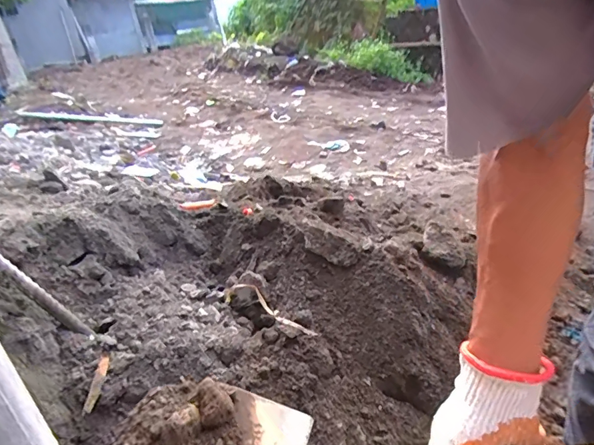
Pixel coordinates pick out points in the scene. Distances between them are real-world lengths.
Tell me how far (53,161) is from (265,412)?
2.07 metres

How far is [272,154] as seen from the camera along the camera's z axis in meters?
2.88

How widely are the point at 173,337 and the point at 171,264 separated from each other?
0.848 feet

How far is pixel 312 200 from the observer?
1462 mm

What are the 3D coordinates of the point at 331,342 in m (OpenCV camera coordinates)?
(0.067, 0.237, 0.825)

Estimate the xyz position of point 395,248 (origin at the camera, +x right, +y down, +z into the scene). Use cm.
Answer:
(21.5, 5.7, 90.5)

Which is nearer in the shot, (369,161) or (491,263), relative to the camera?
(491,263)

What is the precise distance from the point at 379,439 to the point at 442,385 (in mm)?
158

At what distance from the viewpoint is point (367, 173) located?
7.318 feet

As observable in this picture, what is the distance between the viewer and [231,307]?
0.93 m

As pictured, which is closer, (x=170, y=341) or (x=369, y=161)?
(x=170, y=341)

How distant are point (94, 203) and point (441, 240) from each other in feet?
2.79

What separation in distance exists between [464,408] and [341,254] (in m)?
0.54

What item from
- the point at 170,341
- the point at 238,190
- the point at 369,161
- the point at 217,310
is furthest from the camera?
the point at 369,161

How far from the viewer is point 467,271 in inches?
36.33

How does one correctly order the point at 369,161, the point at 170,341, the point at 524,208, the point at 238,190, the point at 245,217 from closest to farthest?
the point at 524,208 < the point at 170,341 < the point at 245,217 < the point at 238,190 < the point at 369,161

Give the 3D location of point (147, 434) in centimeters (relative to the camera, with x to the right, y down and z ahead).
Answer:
(-22.2, 31.5, 61.8)

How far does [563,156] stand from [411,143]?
243.9 cm

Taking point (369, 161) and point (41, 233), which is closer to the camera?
point (41, 233)

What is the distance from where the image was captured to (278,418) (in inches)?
25.92

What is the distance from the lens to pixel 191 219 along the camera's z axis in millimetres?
1093

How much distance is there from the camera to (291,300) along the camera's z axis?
2.898 ft

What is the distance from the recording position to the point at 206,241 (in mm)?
1077
